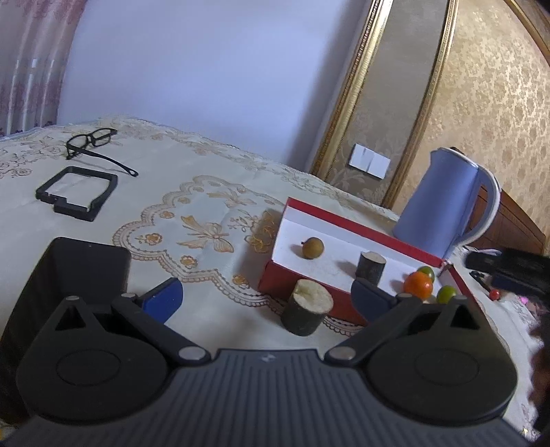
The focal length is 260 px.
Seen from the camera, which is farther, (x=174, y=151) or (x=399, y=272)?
(x=174, y=151)

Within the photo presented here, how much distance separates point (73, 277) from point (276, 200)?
1.142 ft

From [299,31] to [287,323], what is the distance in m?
1.02

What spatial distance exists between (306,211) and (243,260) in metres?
0.16

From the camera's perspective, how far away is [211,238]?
27.0 centimetres

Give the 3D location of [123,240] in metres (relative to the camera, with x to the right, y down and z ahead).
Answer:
(-0.135, 0.022, 0.214)

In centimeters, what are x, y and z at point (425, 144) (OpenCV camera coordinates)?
(71.0, -32.7, 96.1)

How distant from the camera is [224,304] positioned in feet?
0.63

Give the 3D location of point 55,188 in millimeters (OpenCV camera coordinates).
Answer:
(-261, -36, 234)

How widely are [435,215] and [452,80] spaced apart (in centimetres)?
91.9

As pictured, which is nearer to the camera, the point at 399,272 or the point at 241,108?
the point at 399,272

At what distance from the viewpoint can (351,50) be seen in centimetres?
79.6

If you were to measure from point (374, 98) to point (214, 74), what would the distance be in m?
0.62

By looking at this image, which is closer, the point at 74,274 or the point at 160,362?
the point at 160,362

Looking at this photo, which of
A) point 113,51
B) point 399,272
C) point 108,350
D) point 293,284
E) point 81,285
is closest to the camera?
point 108,350

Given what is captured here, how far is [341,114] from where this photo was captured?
85.1 centimetres

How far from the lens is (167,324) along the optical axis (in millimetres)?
155

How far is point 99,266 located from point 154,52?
996 millimetres

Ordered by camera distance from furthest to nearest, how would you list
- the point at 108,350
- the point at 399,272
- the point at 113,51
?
the point at 113,51
the point at 399,272
the point at 108,350

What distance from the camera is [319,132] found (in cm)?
95.0

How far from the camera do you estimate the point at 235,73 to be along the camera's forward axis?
0.87 m

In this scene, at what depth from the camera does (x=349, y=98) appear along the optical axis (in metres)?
0.83

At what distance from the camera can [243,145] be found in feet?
3.23
